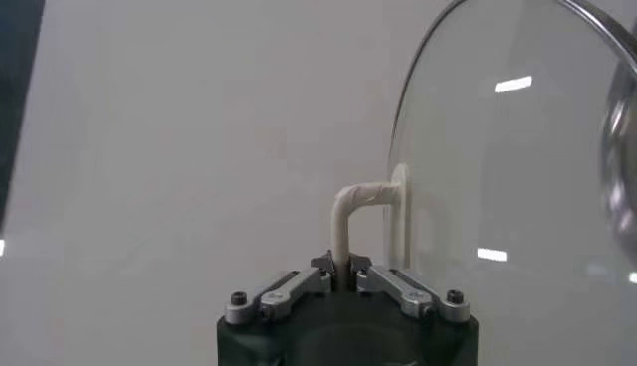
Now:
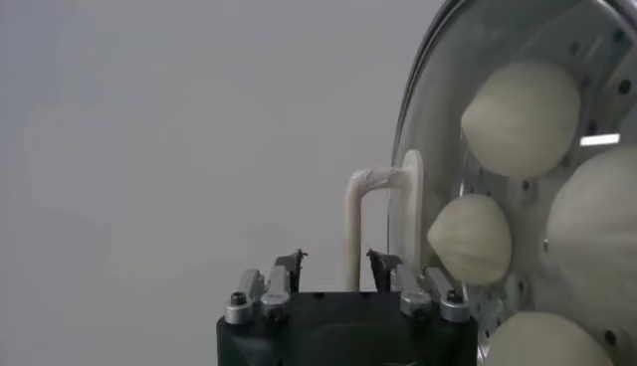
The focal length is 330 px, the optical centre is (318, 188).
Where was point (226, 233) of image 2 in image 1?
[389, 170]
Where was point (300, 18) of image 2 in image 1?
out of view
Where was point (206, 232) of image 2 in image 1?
[371, 167]
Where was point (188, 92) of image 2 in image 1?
[373, 48]
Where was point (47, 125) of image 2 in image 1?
[258, 67]
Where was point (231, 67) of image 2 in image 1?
[415, 27]
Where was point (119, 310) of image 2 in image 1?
[288, 220]
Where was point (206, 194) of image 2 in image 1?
[376, 134]
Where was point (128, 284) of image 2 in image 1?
[298, 200]
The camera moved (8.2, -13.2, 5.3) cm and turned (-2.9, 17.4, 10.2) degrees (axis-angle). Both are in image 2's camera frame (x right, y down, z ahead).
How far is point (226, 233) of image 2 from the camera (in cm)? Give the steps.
Same point in image 1: (389, 170)
Lens distortion: small
With the camera's turn undone = (389, 170) rotated by (2.9, -17.4, -10.2) degrees = (282, 150)
Disparity in y = 150 - 233 = -83 px
Pixels from centre = 150 - 188 = -38 px
Depth = (focal length × move down - pixels from centre × move ahead) / disparity = (330 × (-13.2) - (-38) × 5.3) / (-83) = (-4356 - (-201.4)) / (-83) = -4154.6 / (-83) = 50.1 cm
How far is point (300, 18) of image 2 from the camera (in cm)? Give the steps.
Same point in image 1: out of view, so can't triangulate
Depth by eye ≈ 55.3 cm
